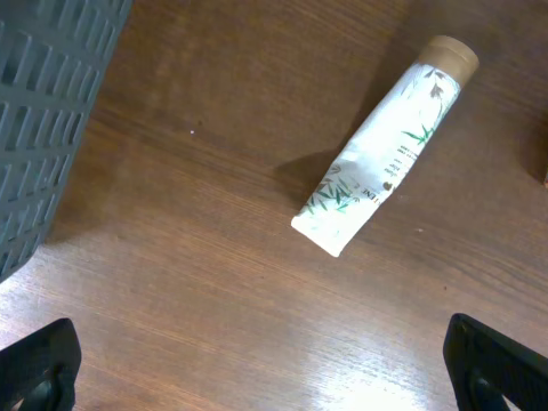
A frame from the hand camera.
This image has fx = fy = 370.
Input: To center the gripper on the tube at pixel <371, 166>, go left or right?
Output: Looks like right.
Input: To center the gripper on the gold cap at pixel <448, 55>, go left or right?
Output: Looks like right.
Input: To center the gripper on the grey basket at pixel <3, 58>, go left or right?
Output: Looks like left.
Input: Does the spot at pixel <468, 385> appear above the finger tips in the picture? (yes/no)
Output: No.
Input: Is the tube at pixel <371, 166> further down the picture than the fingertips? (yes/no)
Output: No.
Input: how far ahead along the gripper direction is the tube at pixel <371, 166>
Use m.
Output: That'd be 0.248 m.
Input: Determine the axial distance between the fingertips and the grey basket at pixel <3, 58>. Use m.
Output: 0.120 m from the fingertips.
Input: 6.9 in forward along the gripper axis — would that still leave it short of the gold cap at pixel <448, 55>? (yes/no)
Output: yes
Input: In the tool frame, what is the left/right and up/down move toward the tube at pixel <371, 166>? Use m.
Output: It's 0.097 m to the right and 0.043 m down in the gripper's frame.
